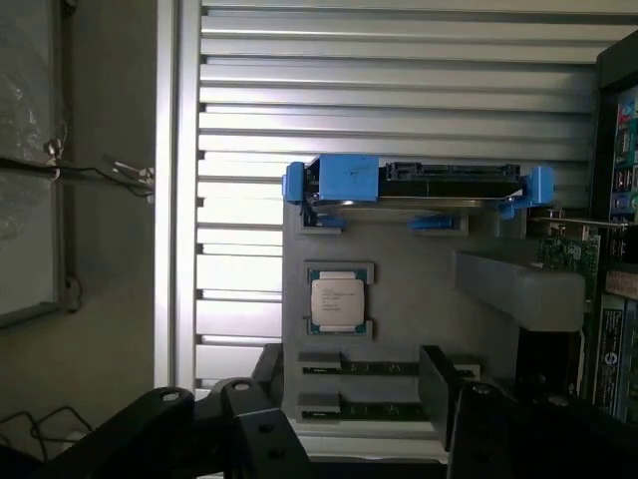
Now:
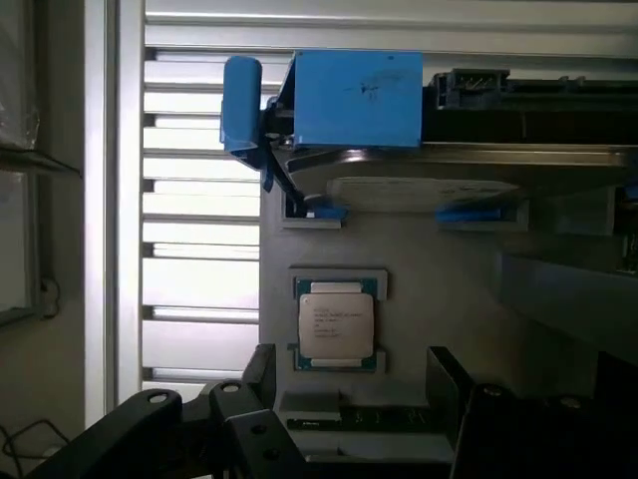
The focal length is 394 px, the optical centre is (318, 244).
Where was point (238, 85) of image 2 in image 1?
[294, 175]
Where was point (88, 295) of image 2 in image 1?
[157, 282]
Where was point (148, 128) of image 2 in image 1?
[201, 160]
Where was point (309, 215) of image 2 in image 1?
[318, 224]
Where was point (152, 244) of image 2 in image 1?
[202, 245]
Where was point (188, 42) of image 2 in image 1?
[231, 98]
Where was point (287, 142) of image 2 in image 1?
[315, 195]
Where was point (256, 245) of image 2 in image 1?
[280, 246]
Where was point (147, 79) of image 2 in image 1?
[201, 125]
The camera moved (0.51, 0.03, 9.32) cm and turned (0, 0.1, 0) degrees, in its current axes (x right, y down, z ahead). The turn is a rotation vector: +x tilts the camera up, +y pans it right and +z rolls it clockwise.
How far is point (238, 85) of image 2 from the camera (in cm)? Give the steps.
Same point in image 1: (294, 175)
Lens distortion: small
Corrected for the turn = (294, 175) rotated by (0, -0.1, 0) degrees = (293, 175)
Shift in y = 175 − 85 = 90 px
Pixels from centre = 175 − 244 = -69 px
Depth = (focal length × move down − pixels from centre × move ahead) / shift = (394 × 0.03 − (-69) × 9.32) / 90 = (11.82 − (-643.08)) / 90 = 654.9 / 90 = 7.3 cm
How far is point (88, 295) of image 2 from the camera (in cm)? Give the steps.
Same point in image 1: (157, 282)
Lens distortion: small
Corrected for the turn = (157, 282) rotated by (0, -0.1, 0) degrees = (156, 282)
Shift in x = 156 − 88 = 68 px
Pixels from centre = 156 − 318 = -162 px
Depth = (focal length × move right − pixels from centre × move ahead) / shift = (394 × 0.51 − (-162) × 9.32) / 68 = (200.94 − (-1509.84)) / 68 = 1710.78 / 68 = 25.2 cm
